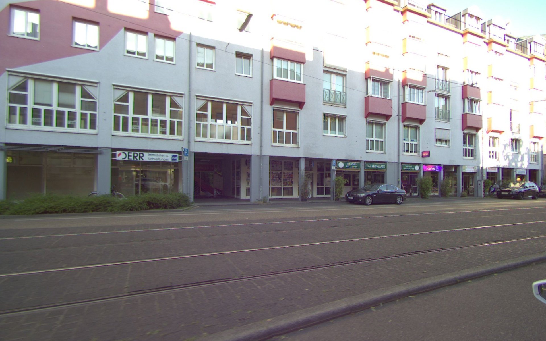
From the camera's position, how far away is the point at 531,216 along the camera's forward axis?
424 inches

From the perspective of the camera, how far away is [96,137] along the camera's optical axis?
48.5 feet

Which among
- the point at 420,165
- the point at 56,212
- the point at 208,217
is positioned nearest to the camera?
the point at 208,217

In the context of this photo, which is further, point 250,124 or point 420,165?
point 420,165

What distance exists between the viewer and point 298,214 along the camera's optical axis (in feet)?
38.7

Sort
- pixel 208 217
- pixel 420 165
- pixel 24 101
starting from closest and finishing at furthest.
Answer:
pixel 208 217
pixel 24 101
pixel 420 165

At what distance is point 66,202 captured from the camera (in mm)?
12804

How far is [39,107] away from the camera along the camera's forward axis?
16321 mm

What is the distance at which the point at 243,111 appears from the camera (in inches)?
724

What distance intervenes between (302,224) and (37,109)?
14.3 meters

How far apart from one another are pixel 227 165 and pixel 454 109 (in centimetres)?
2284

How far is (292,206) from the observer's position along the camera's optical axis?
17.1m

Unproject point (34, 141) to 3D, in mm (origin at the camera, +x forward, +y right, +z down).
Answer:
(13715, -11799, -1441)

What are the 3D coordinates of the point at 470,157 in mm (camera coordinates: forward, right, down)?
(28814, 20132, -1456)

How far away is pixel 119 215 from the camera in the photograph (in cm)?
1289

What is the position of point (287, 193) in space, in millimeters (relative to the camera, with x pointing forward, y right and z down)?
(23212, 1064, 1630)

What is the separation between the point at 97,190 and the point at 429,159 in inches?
1039

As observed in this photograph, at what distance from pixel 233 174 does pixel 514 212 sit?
17318 millimetres

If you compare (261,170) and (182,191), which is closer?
(182,191)

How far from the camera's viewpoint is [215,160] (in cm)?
2986

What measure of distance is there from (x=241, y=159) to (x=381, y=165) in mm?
11683

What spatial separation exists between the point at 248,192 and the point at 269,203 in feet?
5.14
